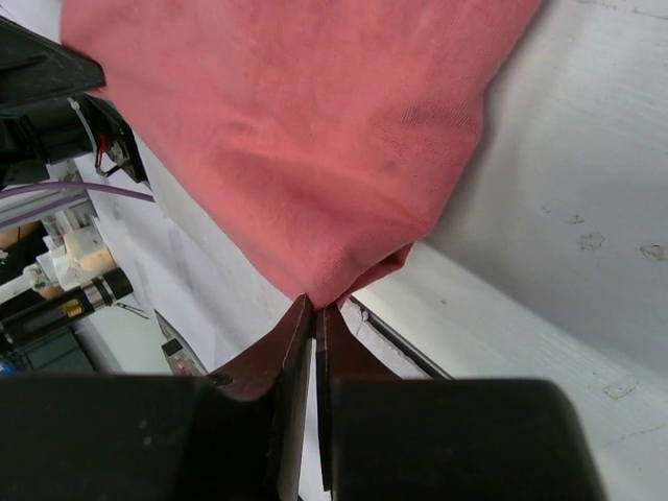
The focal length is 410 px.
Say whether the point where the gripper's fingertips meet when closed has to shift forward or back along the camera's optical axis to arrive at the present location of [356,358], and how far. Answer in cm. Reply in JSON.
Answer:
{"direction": "back", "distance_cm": 6.2}

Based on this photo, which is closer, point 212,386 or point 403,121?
point 212,386

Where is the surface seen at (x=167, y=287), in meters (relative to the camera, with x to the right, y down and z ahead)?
(-0.267, 0.049, 0.653)

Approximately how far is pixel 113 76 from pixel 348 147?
0.208 meters

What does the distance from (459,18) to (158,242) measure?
0.527m

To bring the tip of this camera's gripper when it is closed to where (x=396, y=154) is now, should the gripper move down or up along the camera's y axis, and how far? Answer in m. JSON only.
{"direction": "up", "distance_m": 0.052}

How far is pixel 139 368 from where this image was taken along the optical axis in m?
2.321

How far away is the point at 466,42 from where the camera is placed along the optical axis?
4.43 inches

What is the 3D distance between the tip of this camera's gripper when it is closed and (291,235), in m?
0.032

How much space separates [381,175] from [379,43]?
0.146ft

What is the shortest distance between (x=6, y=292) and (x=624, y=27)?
1596 mm

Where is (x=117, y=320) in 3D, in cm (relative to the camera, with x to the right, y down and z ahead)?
(-131.4, 38.8, 245.8)

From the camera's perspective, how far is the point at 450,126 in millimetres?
128

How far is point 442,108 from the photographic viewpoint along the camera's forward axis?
0.127m

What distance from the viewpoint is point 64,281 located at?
90.3 cm

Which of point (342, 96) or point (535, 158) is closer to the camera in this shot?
point (535, 158)

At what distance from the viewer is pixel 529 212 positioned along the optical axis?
128mm

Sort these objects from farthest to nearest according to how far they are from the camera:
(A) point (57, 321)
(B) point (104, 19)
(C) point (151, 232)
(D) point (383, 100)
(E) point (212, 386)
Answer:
(A) point (57, 321) > (C) point (151, 232) > (B) point (104, 19) > (D) point (383, 100) > (E) point (212, 386)

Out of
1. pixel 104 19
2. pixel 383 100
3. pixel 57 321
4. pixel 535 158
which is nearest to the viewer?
pixel 535 158

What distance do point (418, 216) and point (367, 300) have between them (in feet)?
0.273

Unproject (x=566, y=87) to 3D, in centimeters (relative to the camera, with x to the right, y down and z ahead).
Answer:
(5.9, -4.4, 10.4)

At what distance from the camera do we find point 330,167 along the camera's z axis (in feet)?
0.557

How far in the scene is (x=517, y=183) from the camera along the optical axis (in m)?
0.126

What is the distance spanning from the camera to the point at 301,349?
9.4 cm

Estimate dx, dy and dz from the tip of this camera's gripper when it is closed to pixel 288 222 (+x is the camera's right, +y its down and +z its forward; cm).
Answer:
(-1.3, -3.1, 2.1)

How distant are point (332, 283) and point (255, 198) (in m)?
0.069

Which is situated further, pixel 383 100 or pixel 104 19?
pixel 104 19
